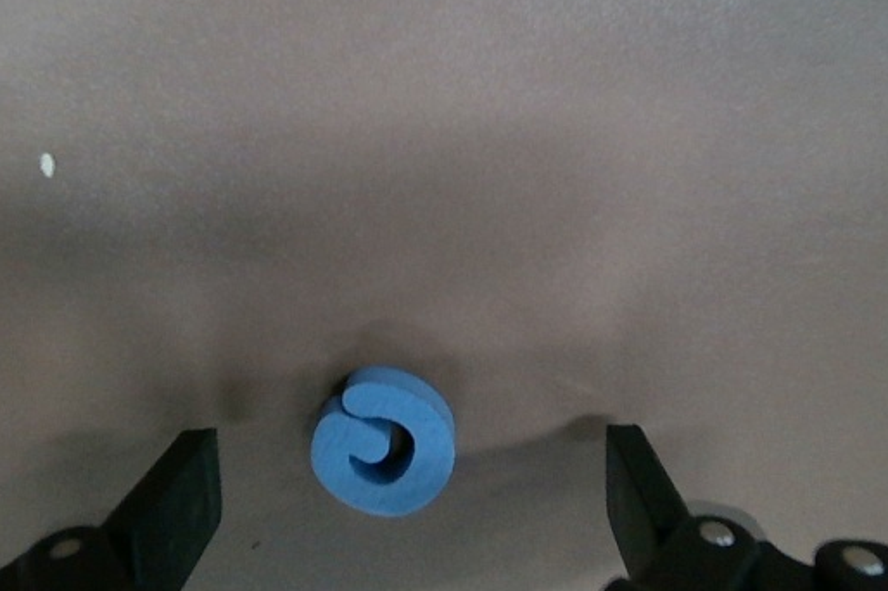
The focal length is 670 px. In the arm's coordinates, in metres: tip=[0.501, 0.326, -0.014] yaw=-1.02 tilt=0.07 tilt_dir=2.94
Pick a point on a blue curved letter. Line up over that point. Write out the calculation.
Blue curved letter: pixel (384, 443)
Spot straight below the gripper: (412, 439)
Error right in the image ≈ -0.004 m
Error up in the image ≈ 0.008 m
Image right, in the arm's axes = (cos(yaw), sin(yaw)) = (cos(-1.02), sin(-1.02)) = (0.523, -0.852)
Image up, in the arm's axes = (-sin(yaw), cos(yaw)) = (0.852, 0.523)
Move = error right × image right + error up × image up = -0.004 × (0.523, -0.852) + 0.008 × (0.852, 0.523) = (0.005, 0.008) m
Target = tip + move = (0.501, 0.326) + (0.005, 0.008) = (0.506, 0.334) m
Length of the move = √(0.005² + 0.008²) = 0.009 m
Lined up before the move (within 0.02 m)? 0.009 < 0.02, so yes
